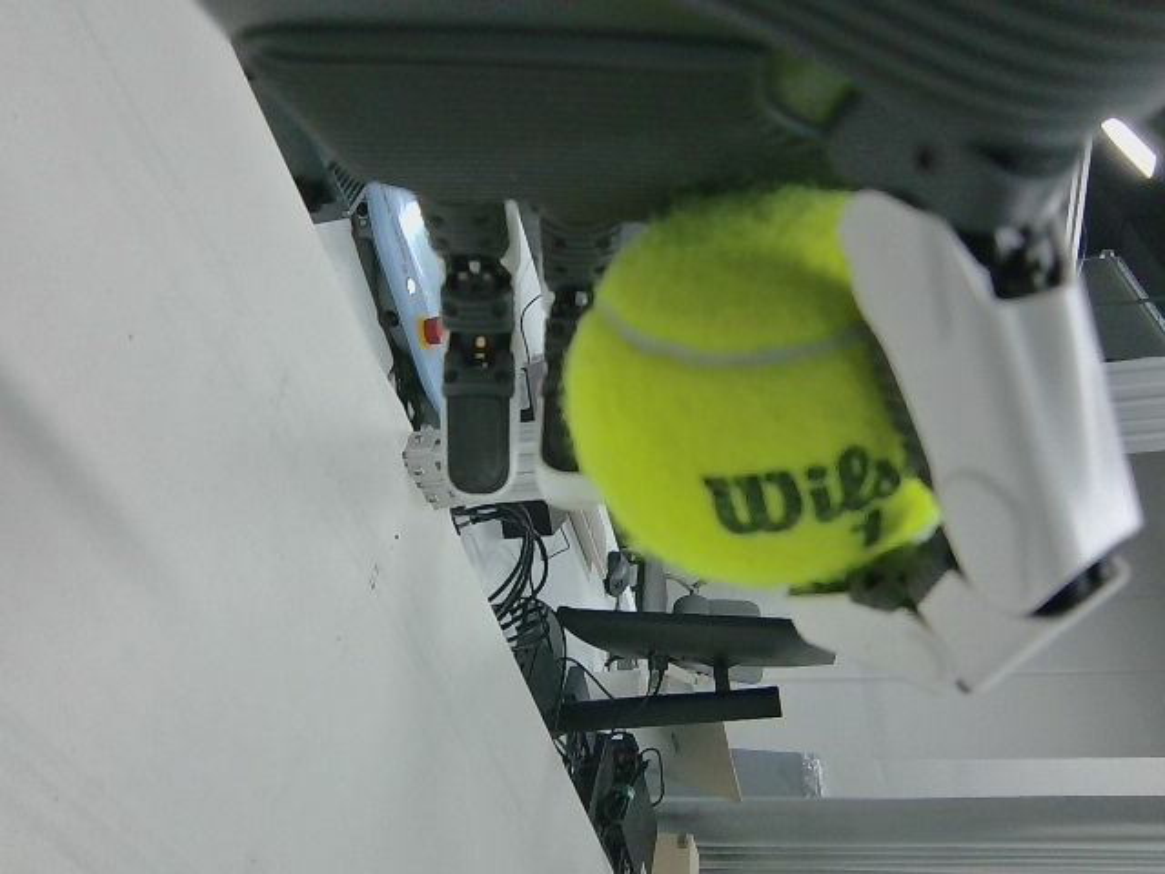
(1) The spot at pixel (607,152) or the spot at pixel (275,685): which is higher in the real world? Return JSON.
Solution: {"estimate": "spot at pixel (607,152)"}
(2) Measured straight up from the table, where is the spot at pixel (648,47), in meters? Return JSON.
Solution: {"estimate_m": 0.310}
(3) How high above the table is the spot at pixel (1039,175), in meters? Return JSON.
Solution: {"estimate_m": 0.344}
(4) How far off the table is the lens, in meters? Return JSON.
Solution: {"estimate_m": 0.321}
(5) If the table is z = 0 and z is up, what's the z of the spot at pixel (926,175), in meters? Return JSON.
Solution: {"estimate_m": 0.335}
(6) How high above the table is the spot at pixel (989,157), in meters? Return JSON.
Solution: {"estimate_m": 0.339}
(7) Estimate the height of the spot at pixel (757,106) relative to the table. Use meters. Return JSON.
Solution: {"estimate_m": 0.320}
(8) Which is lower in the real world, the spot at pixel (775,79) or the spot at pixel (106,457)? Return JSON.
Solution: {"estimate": "spot at pixel (106,457)"}
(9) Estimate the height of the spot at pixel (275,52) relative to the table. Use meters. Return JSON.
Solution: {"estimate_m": 0.272}
